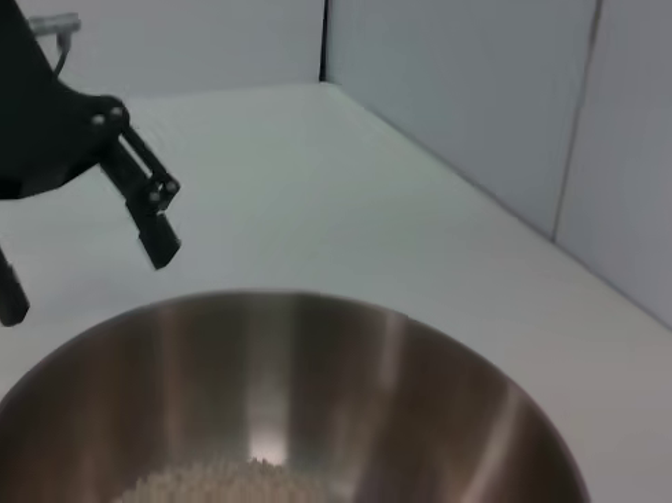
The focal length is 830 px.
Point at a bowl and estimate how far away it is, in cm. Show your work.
Location: (340, 392)
Edges: (274, 293), (274, 463)
Span in pixels = 463 - 293 = 170 px
Actual span ≈ 8.2 cm
Distance from the camera = focal length · actual span / span in pixels = 830 · 8.2 / 170 = 40.0 cm
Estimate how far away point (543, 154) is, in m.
0.637
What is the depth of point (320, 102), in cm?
93.5
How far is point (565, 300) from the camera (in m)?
0.577
